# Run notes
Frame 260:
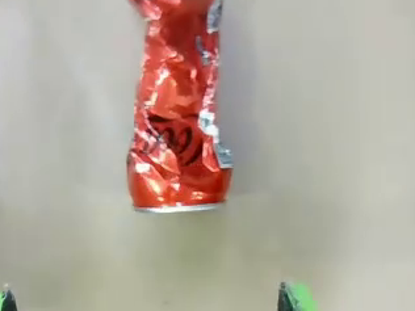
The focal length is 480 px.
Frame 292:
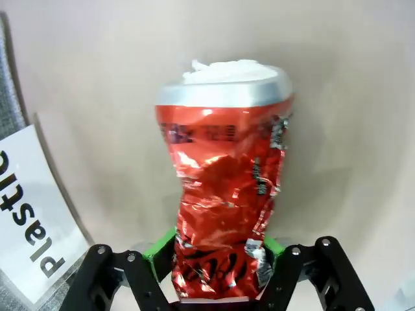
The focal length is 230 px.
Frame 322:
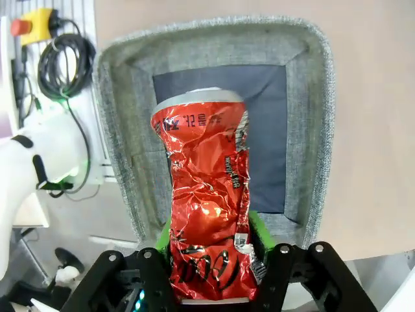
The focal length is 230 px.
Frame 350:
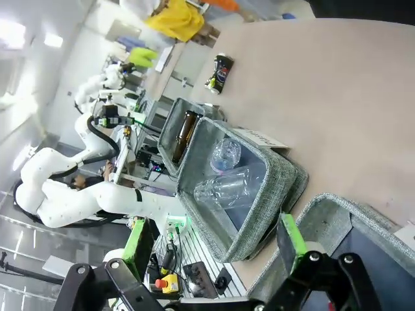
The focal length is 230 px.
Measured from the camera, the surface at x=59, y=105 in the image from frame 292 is 12.5 centimetres away.
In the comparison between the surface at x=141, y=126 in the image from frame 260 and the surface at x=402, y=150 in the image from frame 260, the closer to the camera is the surface at x=141, y=126 in the image from frame 260.
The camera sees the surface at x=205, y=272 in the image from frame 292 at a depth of 10.0 centimetres.
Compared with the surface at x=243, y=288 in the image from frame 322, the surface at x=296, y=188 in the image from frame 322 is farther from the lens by 19.4 centimetres.
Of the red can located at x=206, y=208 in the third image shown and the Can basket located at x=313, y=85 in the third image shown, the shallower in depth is the red can.
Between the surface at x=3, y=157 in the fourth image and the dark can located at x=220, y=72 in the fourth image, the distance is 363.4 centimetres.
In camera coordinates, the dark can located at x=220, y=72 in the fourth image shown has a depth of 74.4 centimetres.
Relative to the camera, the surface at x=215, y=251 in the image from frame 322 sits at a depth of 11.2 centimetres.
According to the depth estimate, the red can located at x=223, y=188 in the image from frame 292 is 8.8 centimetres from the camera.
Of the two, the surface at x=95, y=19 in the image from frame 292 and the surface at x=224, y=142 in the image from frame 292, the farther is the surface at x=95, y=19 in the image from frame 292.
